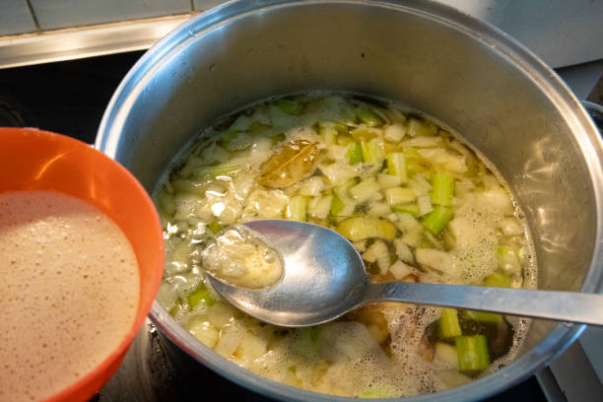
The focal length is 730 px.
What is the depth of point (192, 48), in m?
0.429
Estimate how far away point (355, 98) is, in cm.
52.0
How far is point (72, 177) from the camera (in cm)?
31.4
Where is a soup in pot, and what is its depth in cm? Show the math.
Location: (368, 206)
Endpoints: (161, 185), (533, 286)
Span in pixels = sqrt((533 - 161)^2 + (286 - 185)^2) = 385 px
Actual span: about 23.9 cm
Distance from the camera = focal length * actual span / span in pixels = 730 * 23.9 / 385 = 45.3 cm
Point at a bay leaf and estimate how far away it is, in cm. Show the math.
Location: (289, 165)
Endpoints: (260, 183), (315, 146)
Span in pixels = sqrt((315 - 260)^2 + (183 - 146)^2) = 66 px
Actual span: about 4.3 cm
Distance from the camera = focal length * actual span / span in pixels = 730 * 4.3 / 66 = 47.6 cm
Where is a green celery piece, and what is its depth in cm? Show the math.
Location: (472, 354)
Endpoints: (469, 336), (475, 373)
Span in pixels = sqrt((475 - 469)^2 + (373 - 336)^2) = 37 px
Actual span: about 2.1 cm
Distance from the camera = focal length * actual span / span in pixels = 730 * 2.1 / 37 = 41.4 cm
